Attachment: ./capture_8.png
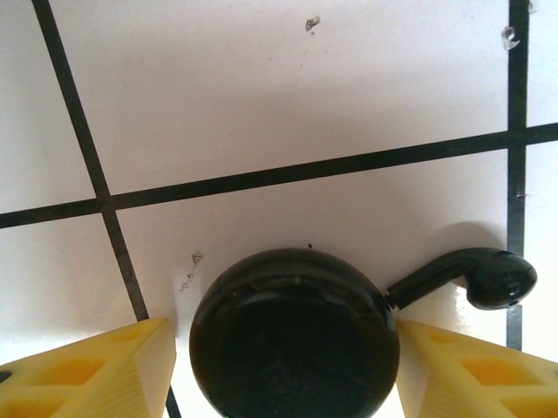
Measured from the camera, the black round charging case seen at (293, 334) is 7.4 centimetres away.
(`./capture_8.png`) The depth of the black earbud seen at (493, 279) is 7.9 centimetres.
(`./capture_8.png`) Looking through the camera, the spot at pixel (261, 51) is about 7.5 centimetres away.
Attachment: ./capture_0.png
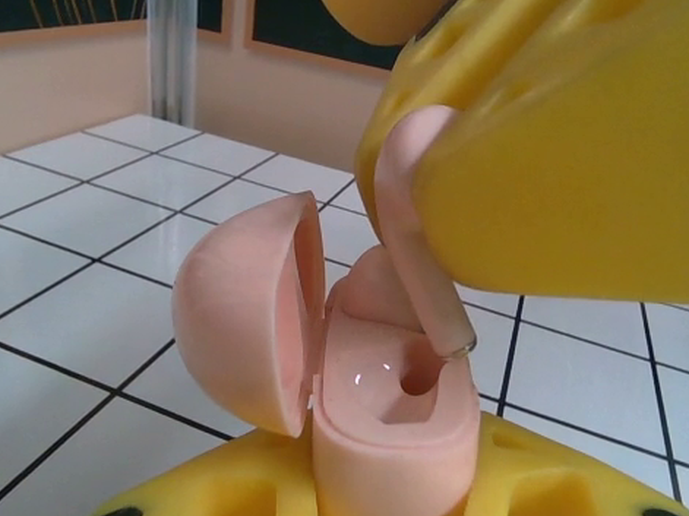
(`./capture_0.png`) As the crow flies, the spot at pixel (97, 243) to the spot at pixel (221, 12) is 38.3 centimetres.
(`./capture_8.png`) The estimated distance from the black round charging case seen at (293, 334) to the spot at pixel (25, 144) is 8.0 centimetres.
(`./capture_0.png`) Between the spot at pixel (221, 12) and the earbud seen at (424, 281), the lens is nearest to the earbud seen at (424, 281).
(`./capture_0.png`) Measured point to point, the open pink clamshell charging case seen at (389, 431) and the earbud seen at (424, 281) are 1.9 centimetres apart.
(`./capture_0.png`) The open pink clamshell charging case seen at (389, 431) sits 6.3 centimetres from the camera.
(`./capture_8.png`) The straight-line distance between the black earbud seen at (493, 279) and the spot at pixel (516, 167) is 2.6 centimetres.
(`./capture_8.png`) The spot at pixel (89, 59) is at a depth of 7.8 centimetres.
